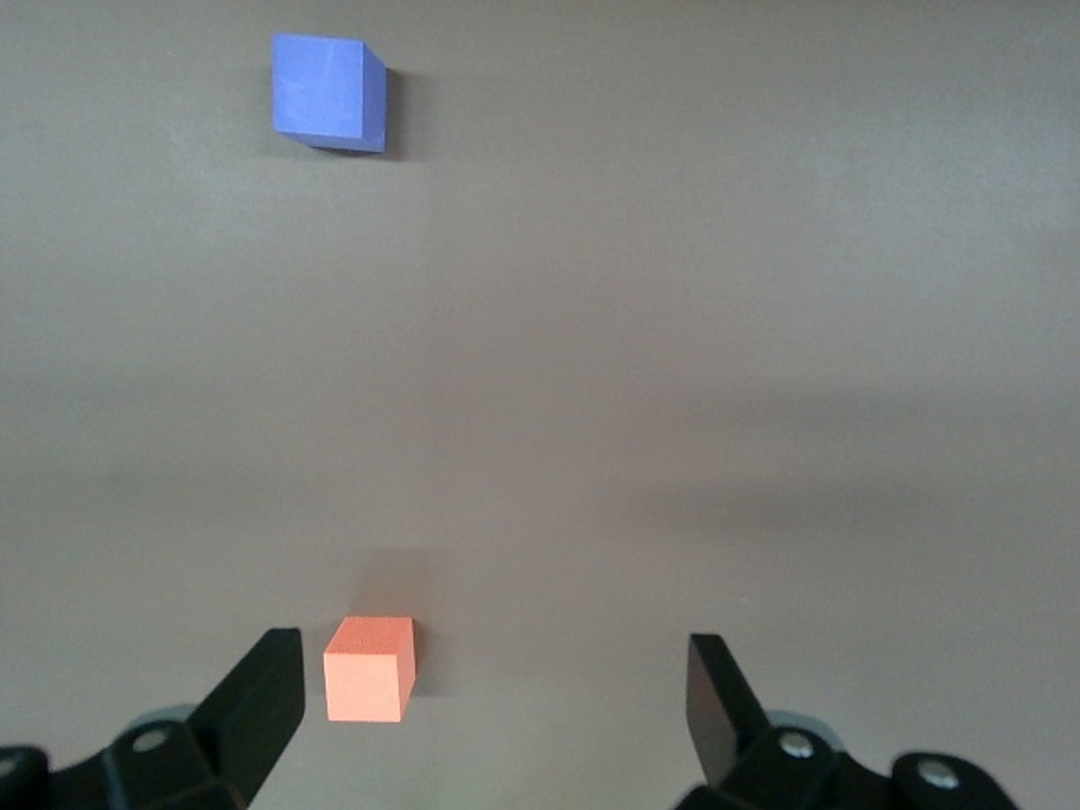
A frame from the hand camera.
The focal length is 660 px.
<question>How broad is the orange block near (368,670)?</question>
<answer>7.8 cm</answer>
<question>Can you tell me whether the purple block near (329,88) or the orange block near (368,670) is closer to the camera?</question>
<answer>the purple block</answer>
